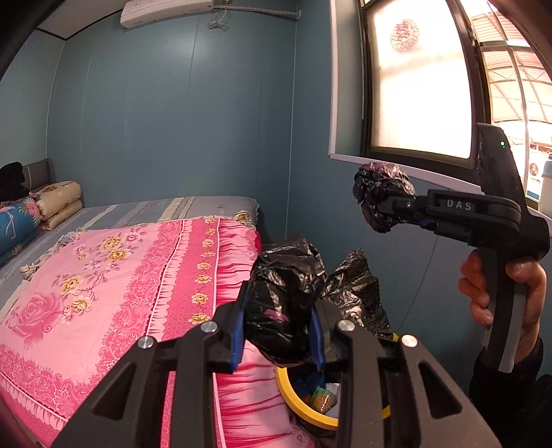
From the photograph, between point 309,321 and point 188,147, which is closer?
point 309,321

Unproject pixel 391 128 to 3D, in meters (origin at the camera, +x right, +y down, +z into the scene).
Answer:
(0.479, -0.439, 0.706)

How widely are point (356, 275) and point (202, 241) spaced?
82.8 centimetres

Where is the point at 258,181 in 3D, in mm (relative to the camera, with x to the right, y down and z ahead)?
(-148, -442, 1739)

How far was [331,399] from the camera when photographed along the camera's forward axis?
391 millimetres

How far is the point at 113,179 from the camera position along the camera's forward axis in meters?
1.48

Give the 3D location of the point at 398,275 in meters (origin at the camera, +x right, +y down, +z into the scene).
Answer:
(0.334, 0.113, 0.505)

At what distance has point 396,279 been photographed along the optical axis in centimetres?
51.0

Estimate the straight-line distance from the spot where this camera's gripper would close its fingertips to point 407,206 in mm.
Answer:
141

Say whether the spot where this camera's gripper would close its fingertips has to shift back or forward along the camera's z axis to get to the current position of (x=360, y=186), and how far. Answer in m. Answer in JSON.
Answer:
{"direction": "forward", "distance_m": 0.082}

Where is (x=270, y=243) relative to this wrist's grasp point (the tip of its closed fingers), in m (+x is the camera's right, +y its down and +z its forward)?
(-0.052, 0.045, 1.849)

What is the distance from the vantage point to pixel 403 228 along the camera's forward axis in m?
0.49

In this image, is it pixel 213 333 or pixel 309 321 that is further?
pixel 309 321

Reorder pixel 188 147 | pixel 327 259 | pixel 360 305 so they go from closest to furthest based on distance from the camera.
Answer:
1. pixel 360 305
2. pixel 327 259
3. pixel 188 147

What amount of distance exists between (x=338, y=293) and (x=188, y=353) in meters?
0.10

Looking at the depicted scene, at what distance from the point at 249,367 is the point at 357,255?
0.35m

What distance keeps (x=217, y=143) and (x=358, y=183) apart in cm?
160.8

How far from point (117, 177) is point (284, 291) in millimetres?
2077

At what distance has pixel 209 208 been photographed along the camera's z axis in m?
1.41

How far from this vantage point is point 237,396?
1.022 feet

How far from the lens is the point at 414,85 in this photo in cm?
50.7

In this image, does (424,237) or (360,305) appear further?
(424,237)

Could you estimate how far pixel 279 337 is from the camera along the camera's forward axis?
0.10m

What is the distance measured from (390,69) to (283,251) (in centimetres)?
99.0

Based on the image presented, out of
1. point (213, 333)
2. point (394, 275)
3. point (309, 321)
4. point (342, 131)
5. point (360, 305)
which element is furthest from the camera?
point (342, 131)

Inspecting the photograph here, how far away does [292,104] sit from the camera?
1511 millimetres

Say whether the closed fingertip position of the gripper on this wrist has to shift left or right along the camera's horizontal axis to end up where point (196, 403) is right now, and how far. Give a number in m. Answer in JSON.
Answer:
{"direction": "left", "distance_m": 0.023}
